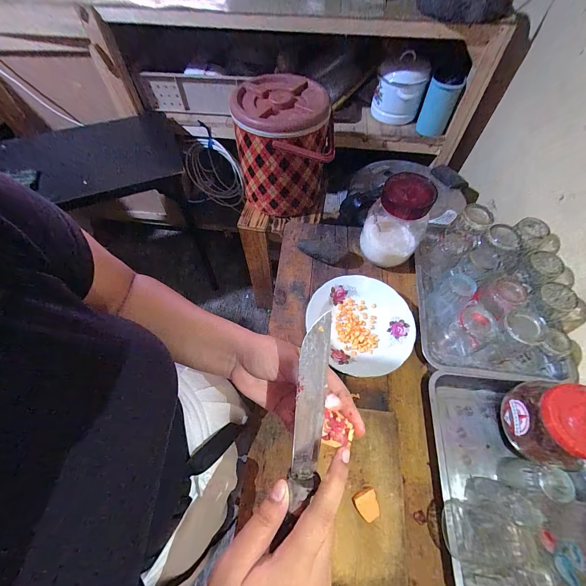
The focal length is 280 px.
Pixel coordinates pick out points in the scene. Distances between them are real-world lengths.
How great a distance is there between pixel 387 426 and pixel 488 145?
1071mm

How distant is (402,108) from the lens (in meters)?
1.055

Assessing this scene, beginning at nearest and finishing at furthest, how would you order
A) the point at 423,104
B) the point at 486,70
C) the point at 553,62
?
1. the point at 553,62
2. the point at 486,70
3. the point at 423,104

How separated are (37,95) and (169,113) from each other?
1.541 feet

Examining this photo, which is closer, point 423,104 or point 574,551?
point 574,551

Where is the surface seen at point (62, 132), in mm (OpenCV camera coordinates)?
(-910, -636, 1122)

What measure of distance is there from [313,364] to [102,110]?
4.341ft

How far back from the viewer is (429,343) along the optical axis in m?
0.609

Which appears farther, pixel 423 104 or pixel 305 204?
pixel 423 104

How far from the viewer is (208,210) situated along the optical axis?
4.753 ft

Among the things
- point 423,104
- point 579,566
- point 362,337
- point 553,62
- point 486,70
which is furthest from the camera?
point 423,104

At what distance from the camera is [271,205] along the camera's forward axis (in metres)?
0.911

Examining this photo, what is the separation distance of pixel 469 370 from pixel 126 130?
1.374 meters

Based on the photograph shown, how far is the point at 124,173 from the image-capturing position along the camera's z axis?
120.6cm

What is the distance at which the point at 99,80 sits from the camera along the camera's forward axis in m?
0.973

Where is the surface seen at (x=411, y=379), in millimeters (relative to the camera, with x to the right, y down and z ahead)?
(240, 174, 575)

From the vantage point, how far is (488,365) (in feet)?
1.893

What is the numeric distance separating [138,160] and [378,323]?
117.8cm

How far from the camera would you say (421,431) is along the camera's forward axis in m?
0.530

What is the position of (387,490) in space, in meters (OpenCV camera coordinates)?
(0.158, 0.329, 0.472)

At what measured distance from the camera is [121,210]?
4.852 feet

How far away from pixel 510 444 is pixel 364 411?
10.15 inches

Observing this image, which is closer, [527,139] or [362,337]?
[362,337]
